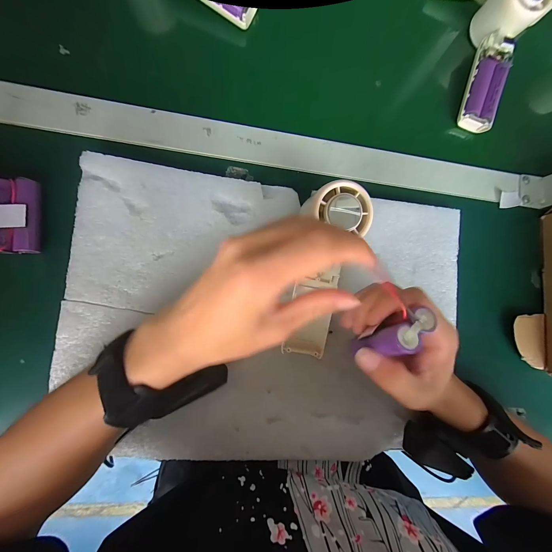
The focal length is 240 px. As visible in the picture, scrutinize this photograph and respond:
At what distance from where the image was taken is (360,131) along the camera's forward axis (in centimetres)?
56.1

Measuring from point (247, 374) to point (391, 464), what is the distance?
24.1cm

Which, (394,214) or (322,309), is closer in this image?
(322,309)

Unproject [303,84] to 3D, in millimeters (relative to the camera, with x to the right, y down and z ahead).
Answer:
(66, -455, 577)

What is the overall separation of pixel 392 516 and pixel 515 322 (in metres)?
0.25

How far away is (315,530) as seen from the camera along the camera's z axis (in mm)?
213

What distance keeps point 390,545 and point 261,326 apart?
0.21m

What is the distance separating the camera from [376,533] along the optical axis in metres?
0.19

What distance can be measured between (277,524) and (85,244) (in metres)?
0.31

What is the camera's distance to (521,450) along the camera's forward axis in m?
0.22

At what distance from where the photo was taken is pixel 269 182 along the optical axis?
263 mm

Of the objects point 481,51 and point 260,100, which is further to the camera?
point 260,100

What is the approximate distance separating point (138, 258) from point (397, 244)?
0.27m

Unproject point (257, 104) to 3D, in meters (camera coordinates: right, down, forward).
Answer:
(-0.046, -0.424, 0.601)

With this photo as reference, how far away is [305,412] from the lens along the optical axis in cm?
24.9

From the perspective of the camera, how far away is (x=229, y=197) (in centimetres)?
25.2

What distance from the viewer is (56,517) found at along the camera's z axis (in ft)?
2.65

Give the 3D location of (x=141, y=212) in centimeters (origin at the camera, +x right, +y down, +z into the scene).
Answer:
(-13.0, -6.1, 23.5)

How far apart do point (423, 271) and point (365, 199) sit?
0.12 m

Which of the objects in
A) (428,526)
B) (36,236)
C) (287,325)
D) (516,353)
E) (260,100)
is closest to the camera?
(287,325)

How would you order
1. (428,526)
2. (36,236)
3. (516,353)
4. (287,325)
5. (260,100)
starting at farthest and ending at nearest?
(260,100) → (516,353) → (36,236) → (428,526) → (287,325)

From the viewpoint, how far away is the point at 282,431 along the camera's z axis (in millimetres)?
245

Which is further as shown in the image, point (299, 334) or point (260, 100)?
point (260, 100)
